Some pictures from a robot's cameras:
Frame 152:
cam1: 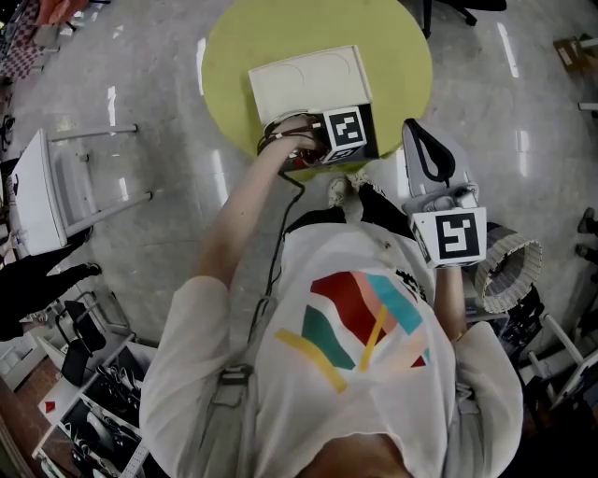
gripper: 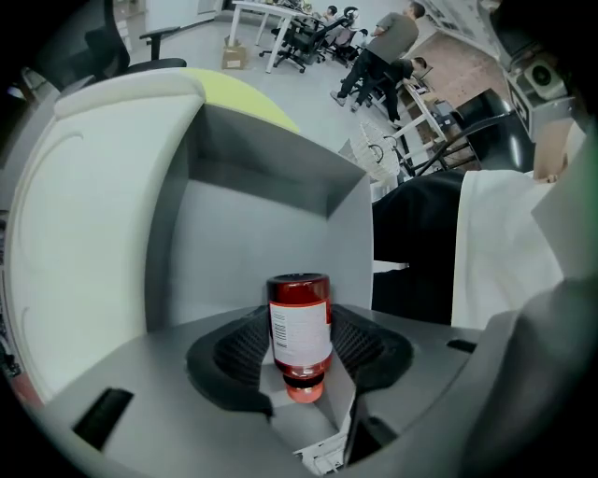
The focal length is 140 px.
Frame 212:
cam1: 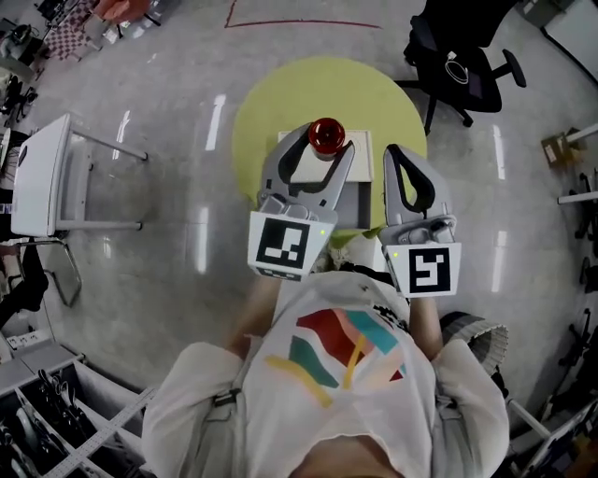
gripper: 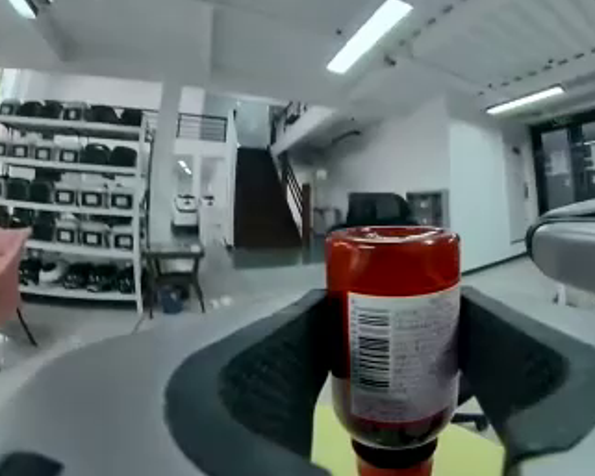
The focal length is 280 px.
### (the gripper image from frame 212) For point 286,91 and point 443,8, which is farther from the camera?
point 286,91

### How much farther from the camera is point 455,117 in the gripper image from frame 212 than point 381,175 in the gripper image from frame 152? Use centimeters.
243.8

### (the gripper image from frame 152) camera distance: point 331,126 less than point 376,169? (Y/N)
N

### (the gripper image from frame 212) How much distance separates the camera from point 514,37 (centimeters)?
170.9

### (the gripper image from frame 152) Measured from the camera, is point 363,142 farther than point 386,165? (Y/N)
N

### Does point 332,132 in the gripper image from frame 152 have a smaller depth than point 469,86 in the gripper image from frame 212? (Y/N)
Y

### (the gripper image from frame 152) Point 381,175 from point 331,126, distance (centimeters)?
75.3

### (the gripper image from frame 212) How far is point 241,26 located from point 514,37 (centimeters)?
280.7

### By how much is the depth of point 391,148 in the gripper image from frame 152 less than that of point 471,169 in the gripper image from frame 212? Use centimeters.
263.9

